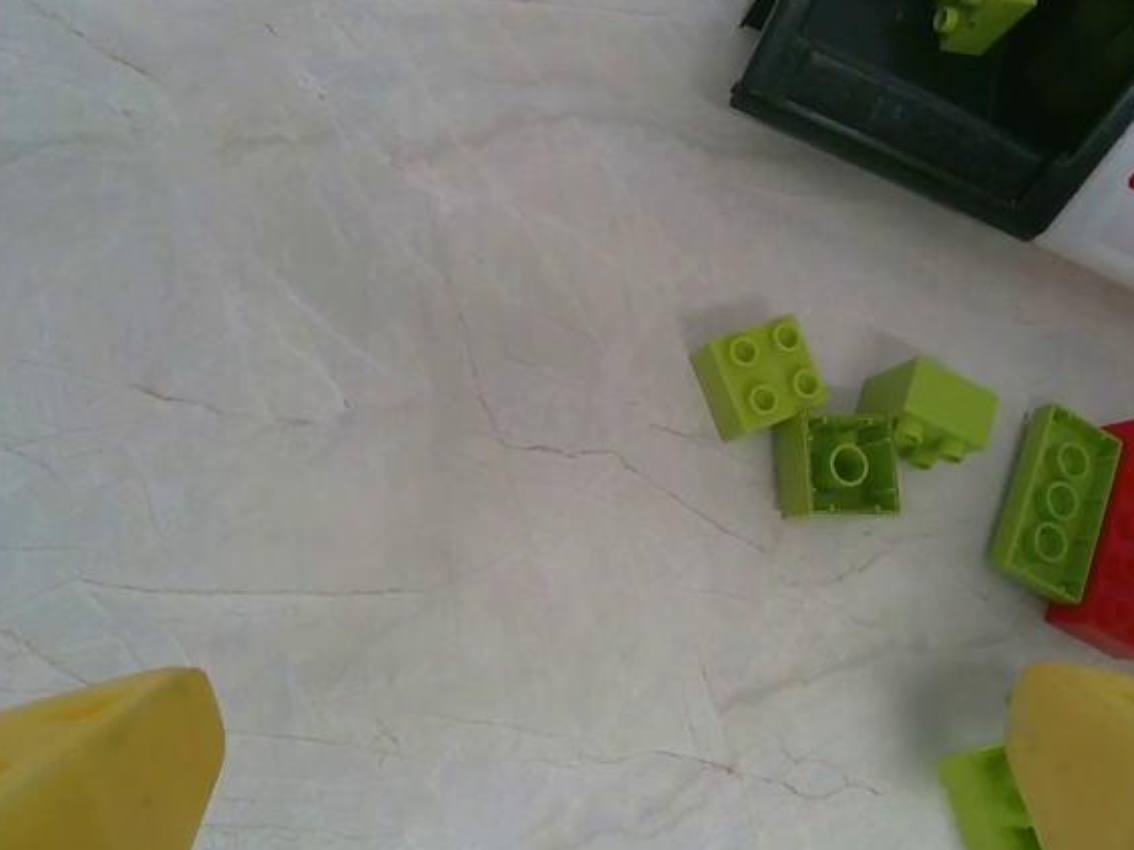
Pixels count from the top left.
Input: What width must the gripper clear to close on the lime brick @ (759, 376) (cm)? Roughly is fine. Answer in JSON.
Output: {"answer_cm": 4}
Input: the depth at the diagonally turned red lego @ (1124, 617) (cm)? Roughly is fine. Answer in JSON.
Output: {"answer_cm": 26}
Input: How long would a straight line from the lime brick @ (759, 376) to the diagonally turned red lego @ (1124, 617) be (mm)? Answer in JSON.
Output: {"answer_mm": 150}
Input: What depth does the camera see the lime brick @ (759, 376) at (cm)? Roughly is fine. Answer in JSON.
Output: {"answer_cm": 25}
